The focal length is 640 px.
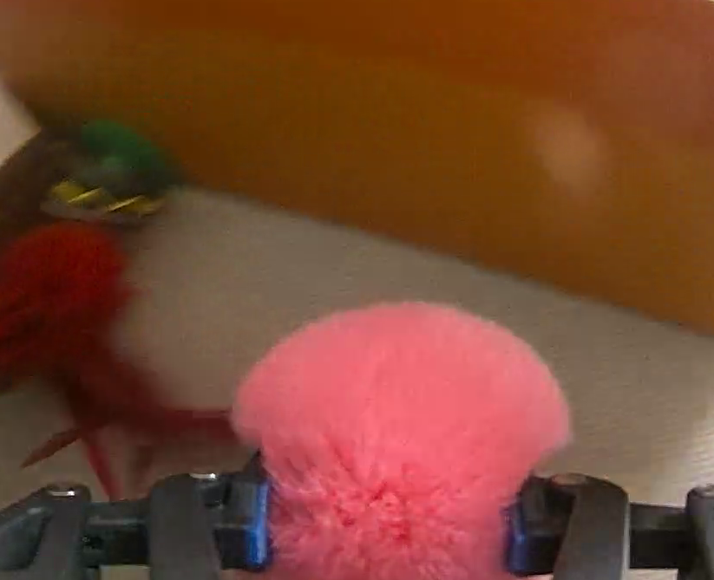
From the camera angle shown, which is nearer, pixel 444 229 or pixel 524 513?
pixel 524 513

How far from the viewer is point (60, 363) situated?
7.31 inches

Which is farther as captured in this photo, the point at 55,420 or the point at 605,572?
the point at 55,420

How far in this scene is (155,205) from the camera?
0.685 feet

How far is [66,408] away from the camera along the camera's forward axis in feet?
0.595

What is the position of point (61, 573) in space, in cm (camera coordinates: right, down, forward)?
(-3.6, 3.4, 6.6)

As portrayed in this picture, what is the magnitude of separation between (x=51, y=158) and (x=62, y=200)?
0.017m

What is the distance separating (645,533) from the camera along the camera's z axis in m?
0.082

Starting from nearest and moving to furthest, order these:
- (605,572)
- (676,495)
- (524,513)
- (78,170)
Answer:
(605,572)
(524,513)
(676,495)
(78,170)

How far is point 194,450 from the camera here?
0.171m

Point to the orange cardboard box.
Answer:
[402, 75]

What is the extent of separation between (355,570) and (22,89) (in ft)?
0.631

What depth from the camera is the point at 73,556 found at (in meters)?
0.071

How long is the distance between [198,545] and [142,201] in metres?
0.152

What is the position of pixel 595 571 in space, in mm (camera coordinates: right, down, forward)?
(28, 34, 68)

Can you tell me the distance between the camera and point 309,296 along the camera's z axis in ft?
0.601

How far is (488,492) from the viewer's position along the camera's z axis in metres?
0.103

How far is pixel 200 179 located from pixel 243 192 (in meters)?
0.016
